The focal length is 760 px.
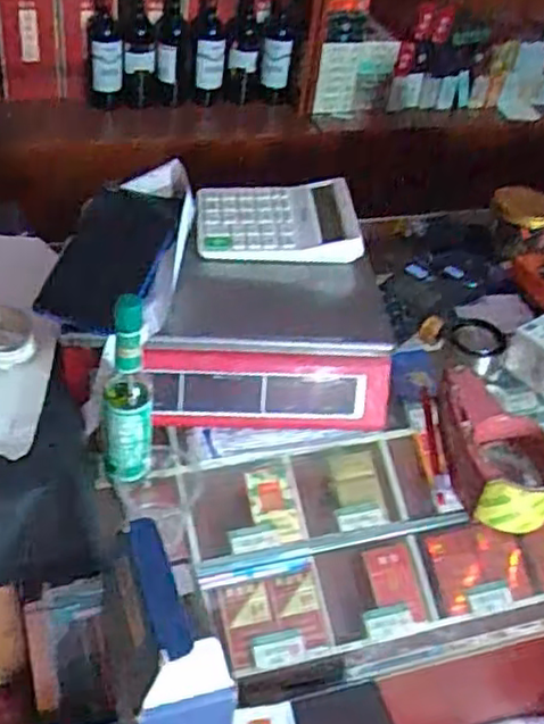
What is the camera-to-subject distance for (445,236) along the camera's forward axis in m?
0.986

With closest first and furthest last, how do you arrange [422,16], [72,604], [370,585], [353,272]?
[72,604]
[353,272]
[370,585]
[422,16]

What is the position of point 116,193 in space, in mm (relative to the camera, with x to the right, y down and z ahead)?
(-147, -159, 708)

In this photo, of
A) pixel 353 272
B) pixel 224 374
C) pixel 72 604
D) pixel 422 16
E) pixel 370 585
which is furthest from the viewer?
pixel 422 16

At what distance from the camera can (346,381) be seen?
697mm

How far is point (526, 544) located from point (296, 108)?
128.7 centimetres

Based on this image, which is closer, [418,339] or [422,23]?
[418,339]

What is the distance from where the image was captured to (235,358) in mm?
673

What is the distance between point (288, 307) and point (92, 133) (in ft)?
4.072

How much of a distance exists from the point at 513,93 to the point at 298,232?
1.515m

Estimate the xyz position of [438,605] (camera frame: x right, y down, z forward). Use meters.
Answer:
(0.186, 0.272, 0.878)

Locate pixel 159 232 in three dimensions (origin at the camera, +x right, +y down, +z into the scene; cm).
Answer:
(-10.6, -12.3, 71.4)

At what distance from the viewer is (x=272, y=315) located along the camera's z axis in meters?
0.822

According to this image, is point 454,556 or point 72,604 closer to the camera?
point 72,604

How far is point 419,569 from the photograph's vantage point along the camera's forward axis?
879 mm

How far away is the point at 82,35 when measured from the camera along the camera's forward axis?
1.677m

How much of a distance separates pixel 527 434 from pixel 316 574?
0.286 meters

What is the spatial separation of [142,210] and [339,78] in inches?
51.39

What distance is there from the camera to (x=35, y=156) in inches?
68.96

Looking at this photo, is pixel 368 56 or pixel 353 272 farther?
pixel 368 56

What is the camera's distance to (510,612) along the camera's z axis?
0.902 metres

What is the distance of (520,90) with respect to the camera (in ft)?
6.650

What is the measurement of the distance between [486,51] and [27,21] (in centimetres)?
113.5
